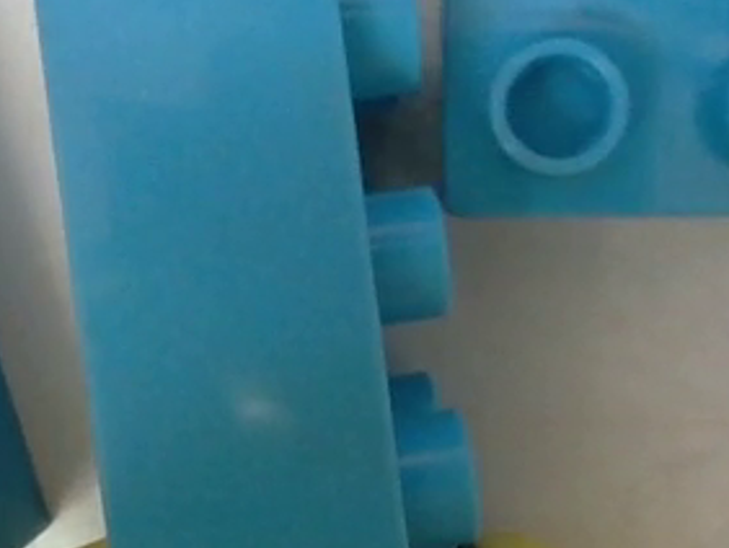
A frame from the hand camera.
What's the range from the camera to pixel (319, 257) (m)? 0.064 metres from the camera.
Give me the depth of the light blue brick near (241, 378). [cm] About 6.4 centimetres from the camera.
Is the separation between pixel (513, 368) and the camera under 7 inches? Yes
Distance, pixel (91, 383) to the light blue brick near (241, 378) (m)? It's about 0.009 metres.
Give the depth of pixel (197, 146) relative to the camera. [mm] 63 millimetres, roughly.
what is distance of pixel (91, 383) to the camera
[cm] About 6.4 centimetres from the camera.
